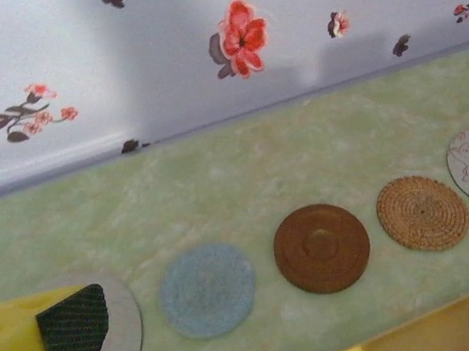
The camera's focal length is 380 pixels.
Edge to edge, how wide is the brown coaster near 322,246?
10.6 cm.

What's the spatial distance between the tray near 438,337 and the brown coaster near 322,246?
14.6 cm.

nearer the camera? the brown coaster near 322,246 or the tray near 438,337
The tray.

